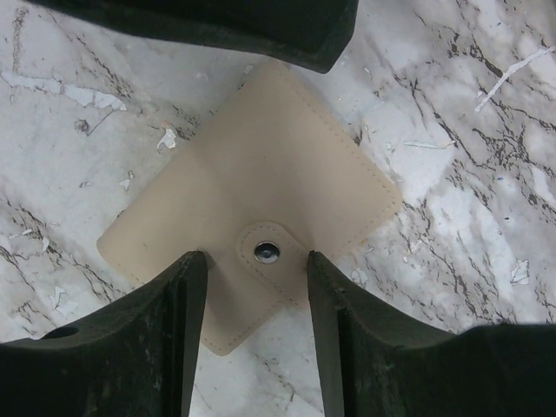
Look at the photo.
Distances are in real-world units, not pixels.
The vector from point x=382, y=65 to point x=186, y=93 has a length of 79mm.
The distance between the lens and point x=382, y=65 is 149mm.
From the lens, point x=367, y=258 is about 164mm away.
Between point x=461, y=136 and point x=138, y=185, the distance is 136mm.
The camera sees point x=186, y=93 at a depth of 154mm.
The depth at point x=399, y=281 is 166mm.
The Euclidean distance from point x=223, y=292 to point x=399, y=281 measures 76mm.
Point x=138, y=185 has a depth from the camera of 163mm.
